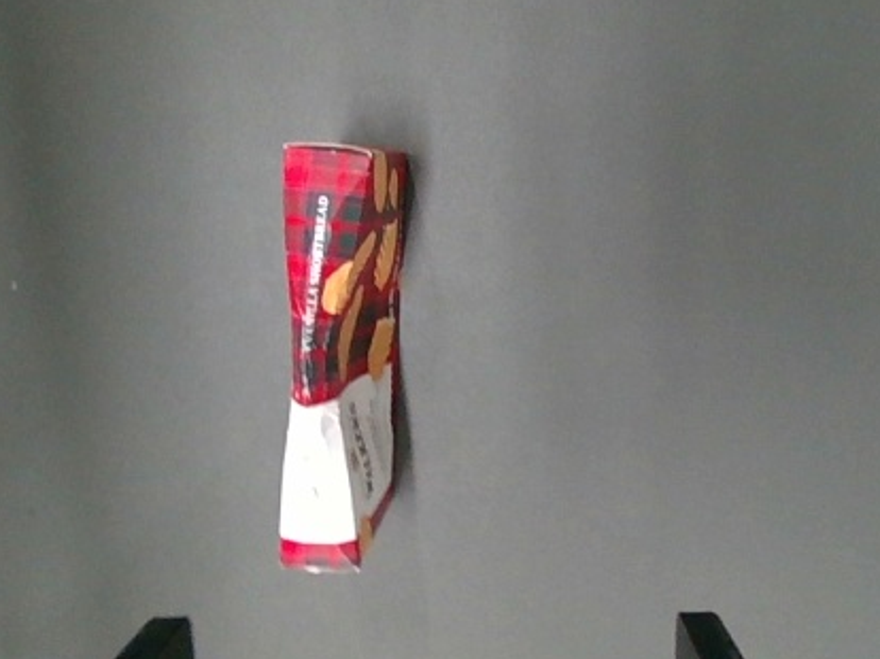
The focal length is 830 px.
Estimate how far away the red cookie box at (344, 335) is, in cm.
40.4
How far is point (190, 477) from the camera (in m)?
0.517
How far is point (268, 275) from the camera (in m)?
0.489
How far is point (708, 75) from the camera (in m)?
0.461
